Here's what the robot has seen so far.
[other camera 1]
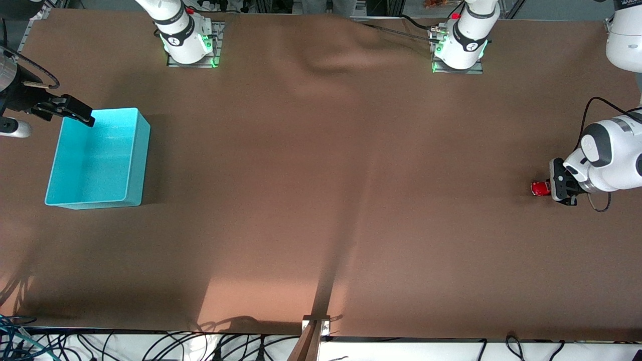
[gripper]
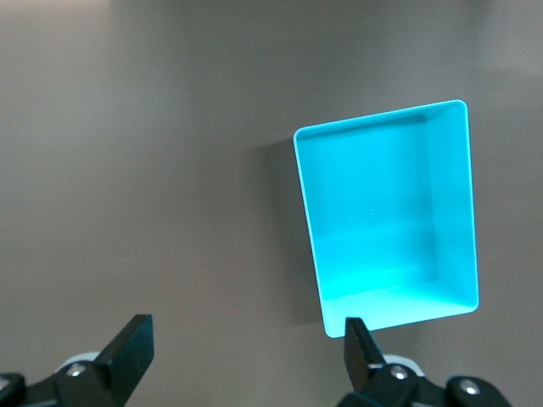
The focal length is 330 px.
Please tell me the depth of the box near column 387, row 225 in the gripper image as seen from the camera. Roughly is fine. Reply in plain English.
The range from the camera to the box near column 387, row 225 in the gripper image is 55 cm.
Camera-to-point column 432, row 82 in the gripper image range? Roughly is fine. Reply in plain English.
The distance from the camera to point column 432, row 82 in the gripper image is 50 cm.
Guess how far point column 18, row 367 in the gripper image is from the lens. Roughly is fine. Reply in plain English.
The camera sees point column 18, row 367 in the gripper image at a depth of 56 cm.
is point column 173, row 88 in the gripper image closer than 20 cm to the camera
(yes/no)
no
